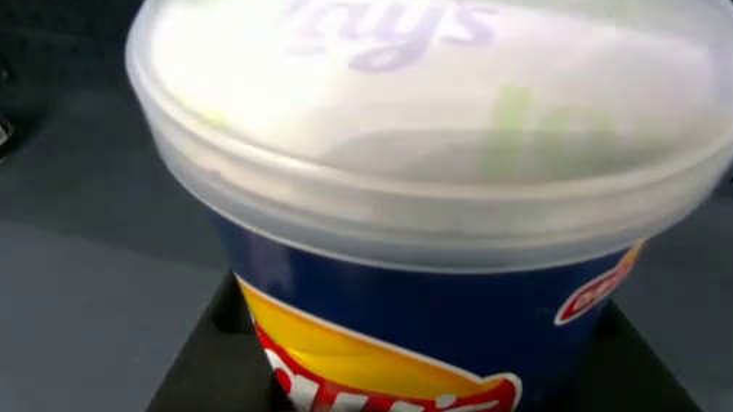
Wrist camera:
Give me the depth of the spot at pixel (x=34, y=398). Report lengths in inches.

8.7 in.

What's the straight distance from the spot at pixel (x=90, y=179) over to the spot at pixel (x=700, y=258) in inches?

16.1 in.

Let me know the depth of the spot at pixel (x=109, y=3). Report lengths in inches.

13.4 in.

